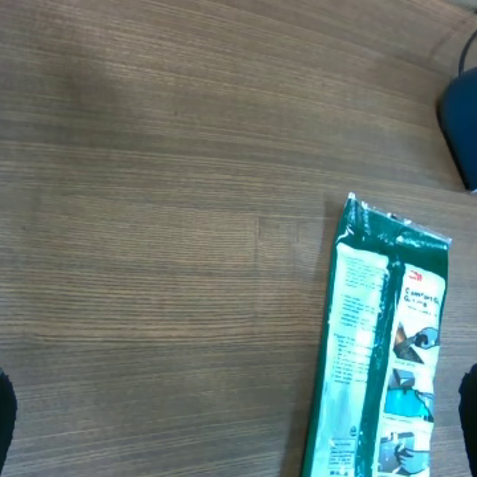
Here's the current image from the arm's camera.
### Sideways move to line up with the green pack, please. Answer in cm. Number only. Use signs: + is right.
11.9

### How far must you still advance to be level with the green pack in cm? Number only.
21.0

